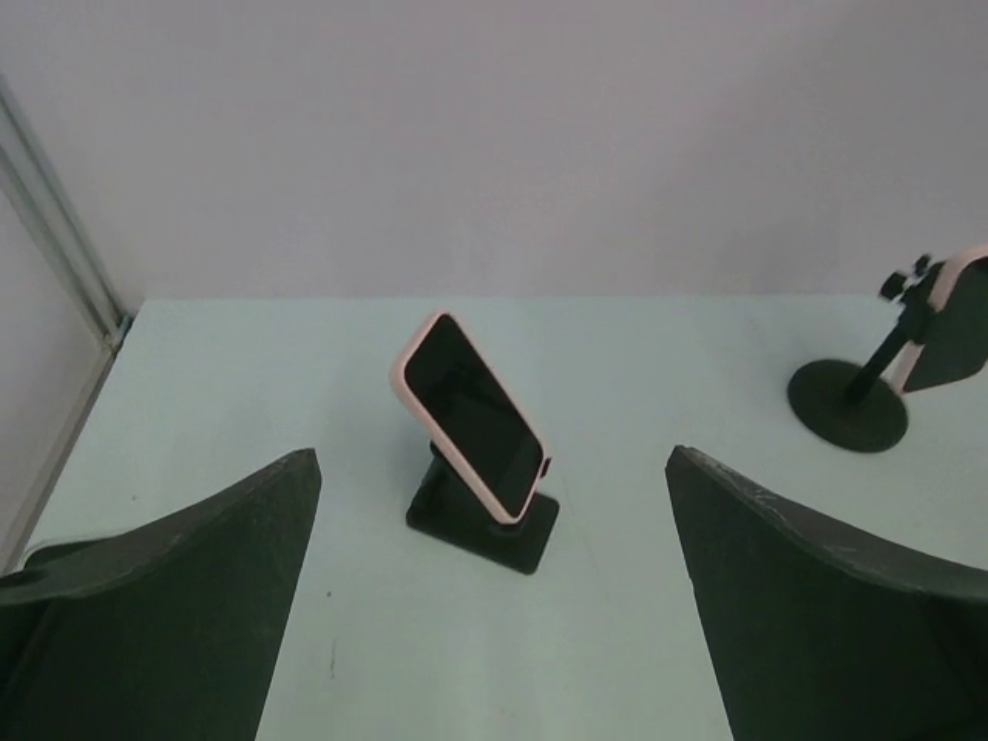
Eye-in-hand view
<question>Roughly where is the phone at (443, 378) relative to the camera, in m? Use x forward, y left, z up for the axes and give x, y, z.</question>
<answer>(0.391, 0.036, -0.002)</answer>
